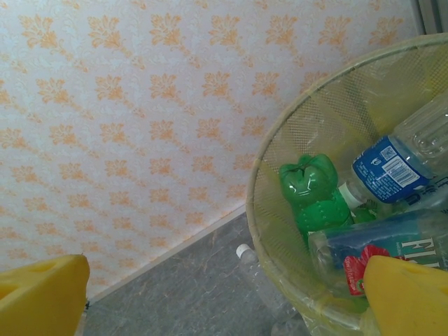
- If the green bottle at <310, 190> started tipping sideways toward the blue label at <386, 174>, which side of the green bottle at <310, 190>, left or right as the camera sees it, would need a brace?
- Right.
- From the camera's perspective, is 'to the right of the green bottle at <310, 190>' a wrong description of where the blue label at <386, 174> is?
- No.
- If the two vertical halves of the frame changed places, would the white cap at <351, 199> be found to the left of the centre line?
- Yes.
